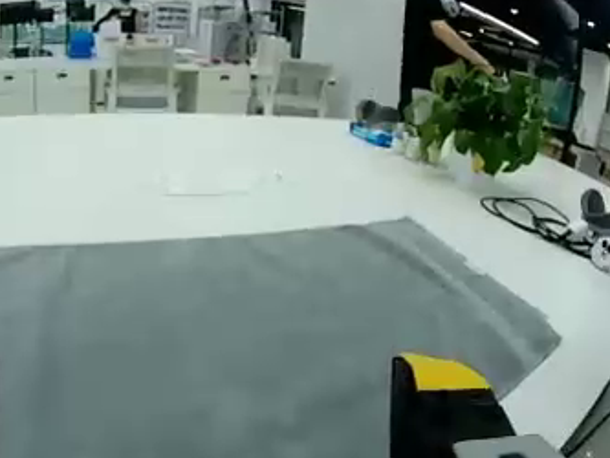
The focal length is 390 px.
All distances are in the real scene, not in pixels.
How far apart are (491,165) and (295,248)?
1.884 ft

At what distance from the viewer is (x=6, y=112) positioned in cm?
201.8

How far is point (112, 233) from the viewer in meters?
0.444

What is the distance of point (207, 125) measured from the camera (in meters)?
1.018

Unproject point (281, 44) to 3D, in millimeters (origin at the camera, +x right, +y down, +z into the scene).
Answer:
(-167, -1719, 3375)

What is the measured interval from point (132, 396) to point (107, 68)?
9.289 feet

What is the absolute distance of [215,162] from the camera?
75.5 cm

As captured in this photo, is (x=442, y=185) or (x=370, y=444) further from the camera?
(x=442, y=185)

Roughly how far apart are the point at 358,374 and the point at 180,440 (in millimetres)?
160

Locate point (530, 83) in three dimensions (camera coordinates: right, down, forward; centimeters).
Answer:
(57.5, -32.1, 78.8)

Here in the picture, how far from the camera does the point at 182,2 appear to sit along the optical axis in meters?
5.051

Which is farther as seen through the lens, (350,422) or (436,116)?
(436,116)

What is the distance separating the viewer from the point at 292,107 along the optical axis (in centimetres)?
299.9

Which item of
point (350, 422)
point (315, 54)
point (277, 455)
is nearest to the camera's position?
point (277, 455)

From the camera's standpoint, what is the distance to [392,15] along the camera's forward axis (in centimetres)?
326.5

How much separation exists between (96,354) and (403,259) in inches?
15.79

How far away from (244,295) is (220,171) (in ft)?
1.220

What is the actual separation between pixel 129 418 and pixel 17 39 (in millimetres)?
6128

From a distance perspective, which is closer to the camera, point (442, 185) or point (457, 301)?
point (457, 301)

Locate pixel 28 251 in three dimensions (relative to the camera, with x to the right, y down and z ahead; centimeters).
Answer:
(-31.2, 3.5, 36.4)

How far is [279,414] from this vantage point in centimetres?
27.2

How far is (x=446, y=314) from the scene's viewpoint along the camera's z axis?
0.429 m

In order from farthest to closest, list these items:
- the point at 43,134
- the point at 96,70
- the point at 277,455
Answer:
1. the point at 96,70
2. the point at 43,134
3. the point at 277,455
